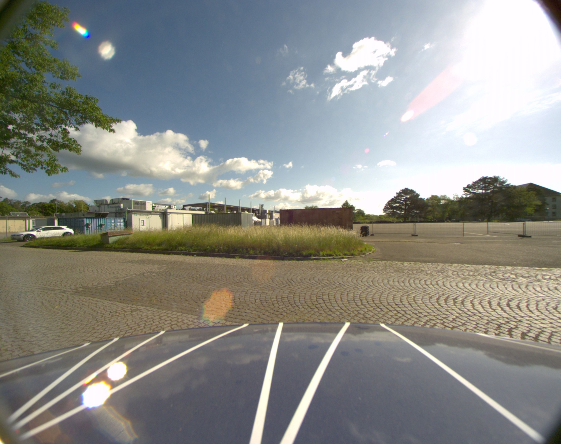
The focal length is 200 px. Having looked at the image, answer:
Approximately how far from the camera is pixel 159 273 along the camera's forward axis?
6.70m

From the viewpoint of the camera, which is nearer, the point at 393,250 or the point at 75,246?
the point at 393,250

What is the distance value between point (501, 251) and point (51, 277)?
62.3ft

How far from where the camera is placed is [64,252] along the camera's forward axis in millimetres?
13737

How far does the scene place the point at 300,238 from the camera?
994cm

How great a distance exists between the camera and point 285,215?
1717 centimetres

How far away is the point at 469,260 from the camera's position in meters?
8.02

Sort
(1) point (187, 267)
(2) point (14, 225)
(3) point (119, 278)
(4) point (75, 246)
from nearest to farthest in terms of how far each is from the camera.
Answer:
1. (3) point (119, 278)
2. (1) point (187, 267)
3. (4) point (75, 246)
4. (2) point (14, 225)

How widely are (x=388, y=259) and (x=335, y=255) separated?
7.52 feet

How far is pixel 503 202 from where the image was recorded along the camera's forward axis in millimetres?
78522

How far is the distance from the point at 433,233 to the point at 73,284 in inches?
1046

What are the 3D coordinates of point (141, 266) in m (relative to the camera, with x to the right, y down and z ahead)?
(-5.62, 1.70, 7.87)

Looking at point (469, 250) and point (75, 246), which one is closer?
point (469, 250)

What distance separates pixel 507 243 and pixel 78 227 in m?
44.0

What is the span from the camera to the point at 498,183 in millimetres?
78953

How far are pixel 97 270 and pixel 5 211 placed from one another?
417 feet

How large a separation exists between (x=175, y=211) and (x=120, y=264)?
32.5 meters

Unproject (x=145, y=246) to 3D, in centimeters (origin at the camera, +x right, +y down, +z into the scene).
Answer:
(-866, 144, 1257)

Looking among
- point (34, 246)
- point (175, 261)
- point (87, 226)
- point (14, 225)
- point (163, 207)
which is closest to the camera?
point (175, 261)

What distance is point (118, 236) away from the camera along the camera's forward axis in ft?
45.6

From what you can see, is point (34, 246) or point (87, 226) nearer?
point (34, 246)

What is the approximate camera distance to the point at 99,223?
27.2m

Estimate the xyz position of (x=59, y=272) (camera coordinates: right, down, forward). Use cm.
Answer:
(-817, 177, 724)
